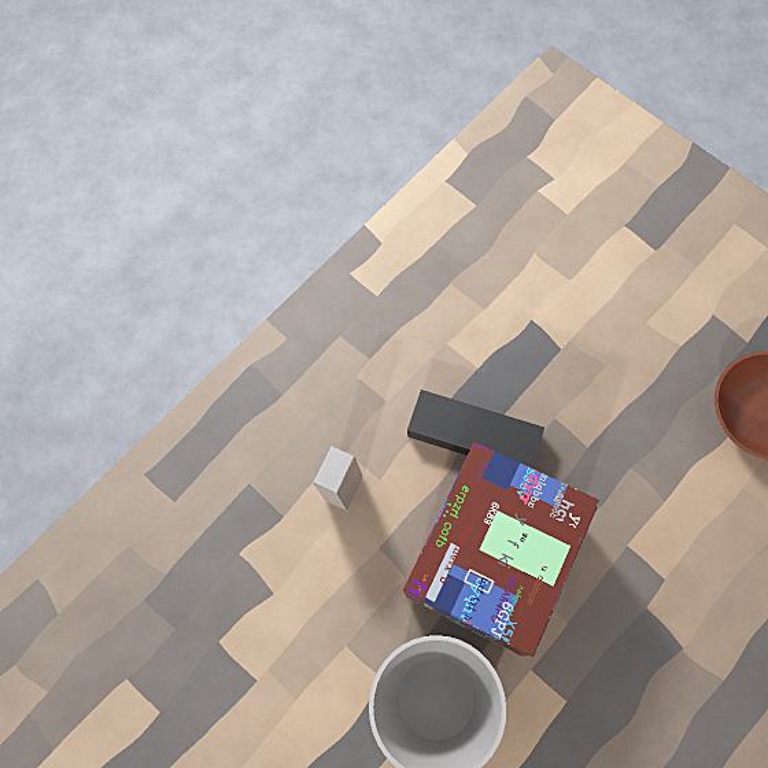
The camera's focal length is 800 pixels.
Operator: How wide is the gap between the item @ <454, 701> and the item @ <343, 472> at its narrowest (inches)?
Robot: 4.5 in
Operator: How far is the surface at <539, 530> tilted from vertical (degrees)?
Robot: 90°
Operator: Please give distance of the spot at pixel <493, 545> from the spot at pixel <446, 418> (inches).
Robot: 5.1 in
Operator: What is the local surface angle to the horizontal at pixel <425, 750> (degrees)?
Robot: 81°
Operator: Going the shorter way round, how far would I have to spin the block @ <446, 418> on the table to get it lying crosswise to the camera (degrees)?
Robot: 19°
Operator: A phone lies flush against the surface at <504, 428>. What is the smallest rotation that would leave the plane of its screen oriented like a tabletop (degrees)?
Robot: 0°
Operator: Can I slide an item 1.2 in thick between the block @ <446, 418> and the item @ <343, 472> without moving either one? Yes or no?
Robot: Yes
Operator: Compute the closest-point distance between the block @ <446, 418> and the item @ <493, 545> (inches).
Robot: 0.3 in
